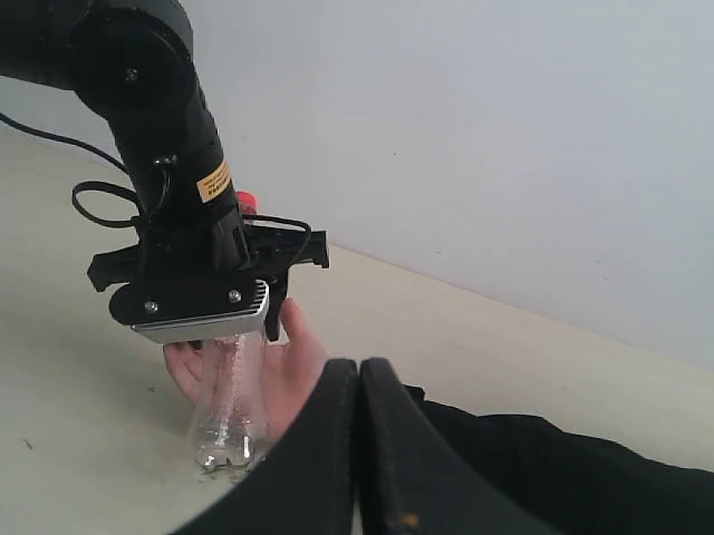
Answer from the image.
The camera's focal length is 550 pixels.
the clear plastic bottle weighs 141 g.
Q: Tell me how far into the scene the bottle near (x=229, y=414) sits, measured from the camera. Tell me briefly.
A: About 14.1 in.
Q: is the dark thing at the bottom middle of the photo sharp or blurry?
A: a bit blurry
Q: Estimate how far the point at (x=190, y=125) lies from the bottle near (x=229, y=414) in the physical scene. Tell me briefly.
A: My estimate is 7.3 in.
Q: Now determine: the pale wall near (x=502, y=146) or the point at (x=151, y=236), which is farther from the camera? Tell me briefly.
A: The pale wall near (x=502, y=146), by depth.
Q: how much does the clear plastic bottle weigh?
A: 141 g
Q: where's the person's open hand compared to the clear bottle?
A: the hand is right next to the bottle, behind it.
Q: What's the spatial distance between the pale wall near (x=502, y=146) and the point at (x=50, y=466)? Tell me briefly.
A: It's about 22.6 in.
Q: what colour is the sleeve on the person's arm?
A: black
